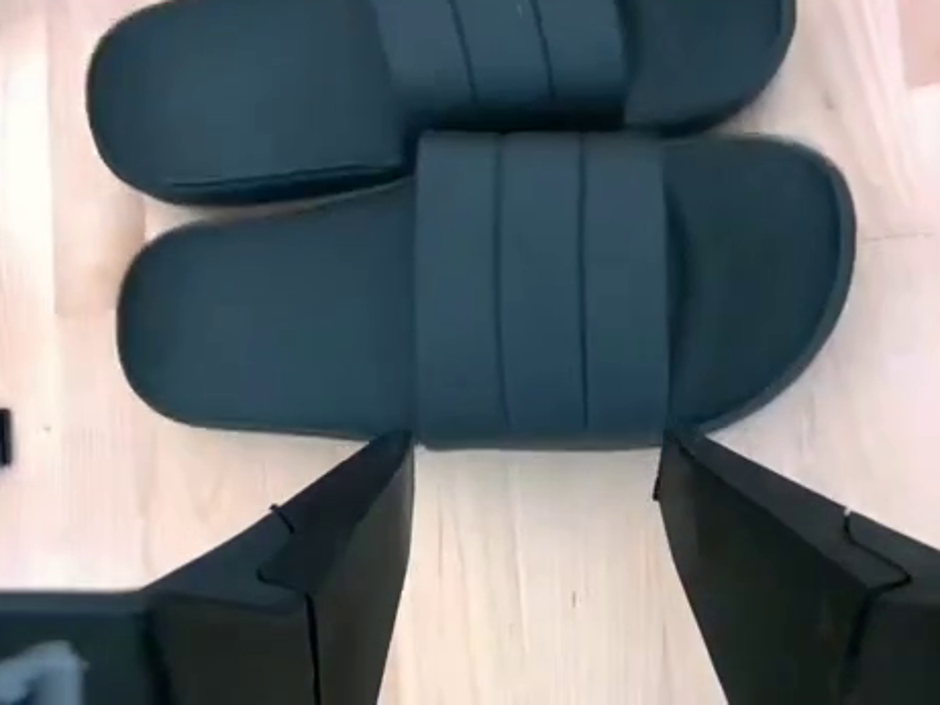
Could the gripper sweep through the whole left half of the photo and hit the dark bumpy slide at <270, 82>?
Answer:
yes
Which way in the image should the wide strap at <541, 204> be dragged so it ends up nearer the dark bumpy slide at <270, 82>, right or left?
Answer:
left
